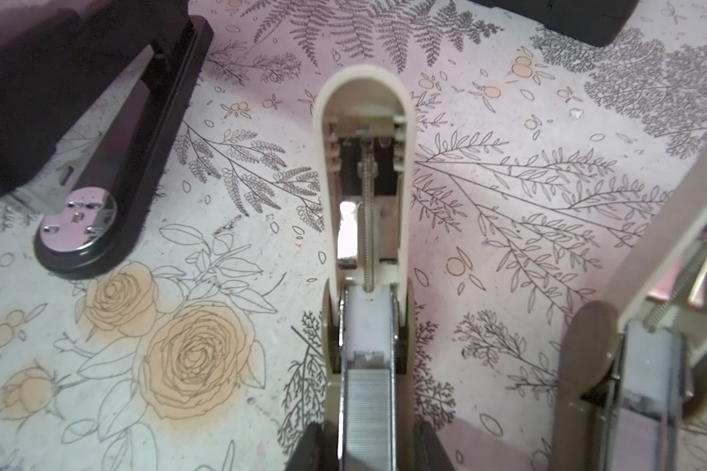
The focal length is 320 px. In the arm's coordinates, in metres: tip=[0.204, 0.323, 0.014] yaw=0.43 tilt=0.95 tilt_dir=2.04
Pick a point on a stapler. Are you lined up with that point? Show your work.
Stapler: pixel (20, 72)
Going straight down, the gripper lands at: (366, 442)
Error right in the image: about -0.107 m
Error up in the image: about 0.098 m
Image right, in the arm's axes = (cos(yaw), sin(yaw)) = (cos(0.43), sin(0.43)) = (0.909, 0.417)
Image up, in the arm's axes = (-sin(yaw), cos(yaw)) = (-0.417, 0.909)
Move = error right * image right + error up * image up = -0.107 * (0.909, 0.417) + 0.098 * (-0.417, 0.909) = (-0.138, 0.044) m
New position = tip + move = (0.204, 0.323) + (-0.138, 0.044) = (0.066, 0.367) m
Distance to move = sqrt((-0.138)^2 + 0.044^2) = 0.145 m
Lined up (within 0.02 m)? 0.145 >= 0.02, so no
